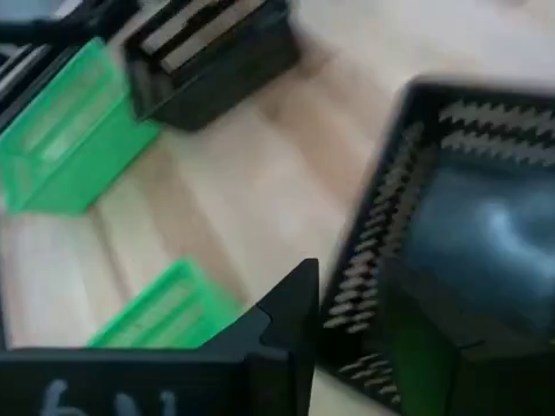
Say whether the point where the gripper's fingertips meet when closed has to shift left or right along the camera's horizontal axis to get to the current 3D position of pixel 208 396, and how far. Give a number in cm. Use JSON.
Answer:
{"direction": "left", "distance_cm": 2.7}

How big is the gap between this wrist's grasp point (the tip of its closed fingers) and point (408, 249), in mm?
130

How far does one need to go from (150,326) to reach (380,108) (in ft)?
0.725

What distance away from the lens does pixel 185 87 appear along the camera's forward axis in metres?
0.294

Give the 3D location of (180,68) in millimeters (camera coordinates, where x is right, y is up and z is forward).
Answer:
(-95, 138, 378)

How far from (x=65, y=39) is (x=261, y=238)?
38.0cm

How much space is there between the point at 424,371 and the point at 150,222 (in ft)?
1.006

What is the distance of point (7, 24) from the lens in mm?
432

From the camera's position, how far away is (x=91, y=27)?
0.470m

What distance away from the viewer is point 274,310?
7.2 centimetres

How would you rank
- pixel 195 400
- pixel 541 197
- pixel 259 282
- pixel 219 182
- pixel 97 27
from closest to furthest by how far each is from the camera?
1. pixel 195 400
2. pixel 541 197
3. pixel 259 282
4. pixel 219 182
5. pixel 97 27

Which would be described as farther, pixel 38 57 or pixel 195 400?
pixel 38 57

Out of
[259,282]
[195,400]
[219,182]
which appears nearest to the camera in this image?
[195,400]

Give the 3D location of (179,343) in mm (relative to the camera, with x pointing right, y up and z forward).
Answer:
(-67, -95, 266)

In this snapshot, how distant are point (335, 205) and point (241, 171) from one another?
9.2 centimetres

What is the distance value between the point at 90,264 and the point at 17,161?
143 millimetres

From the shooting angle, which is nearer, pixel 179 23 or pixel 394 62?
pixel 394 62

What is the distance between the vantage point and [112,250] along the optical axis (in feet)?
1.154

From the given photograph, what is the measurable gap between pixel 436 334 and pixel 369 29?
0.293 metres

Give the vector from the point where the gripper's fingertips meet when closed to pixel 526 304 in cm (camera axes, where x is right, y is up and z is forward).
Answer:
(11.0, -3.1, 7.5)

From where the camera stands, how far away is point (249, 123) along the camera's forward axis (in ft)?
1.070

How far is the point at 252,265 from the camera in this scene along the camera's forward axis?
27.4cm

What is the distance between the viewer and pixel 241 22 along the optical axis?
36.2 cm

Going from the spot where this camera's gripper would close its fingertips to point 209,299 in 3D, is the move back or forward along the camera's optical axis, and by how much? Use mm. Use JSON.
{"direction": "forward", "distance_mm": 120}

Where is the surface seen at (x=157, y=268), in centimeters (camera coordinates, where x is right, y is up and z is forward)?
(-9.8, -5.0, 31.7)

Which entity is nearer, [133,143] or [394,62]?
[394,62]

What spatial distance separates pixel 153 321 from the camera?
0.254 m
